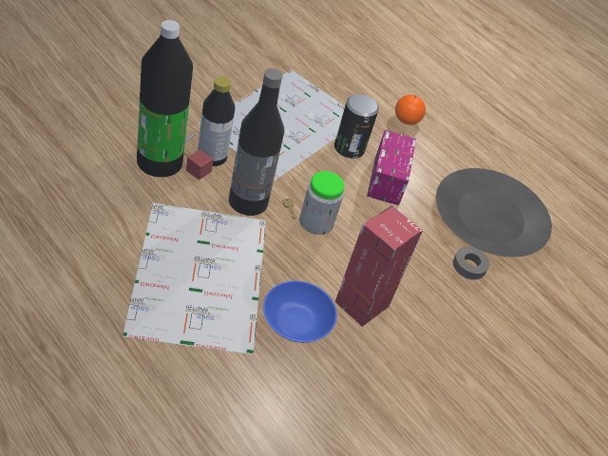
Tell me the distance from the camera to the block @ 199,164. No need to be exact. 1.5 m
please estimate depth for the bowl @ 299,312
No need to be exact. 1.4 m
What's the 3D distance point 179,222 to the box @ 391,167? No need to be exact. 0.4 m
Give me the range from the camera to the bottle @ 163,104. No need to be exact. 1.4 m
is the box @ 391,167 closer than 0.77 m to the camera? no
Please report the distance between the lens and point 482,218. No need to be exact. 1.6 m
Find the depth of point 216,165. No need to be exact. 1.6 m
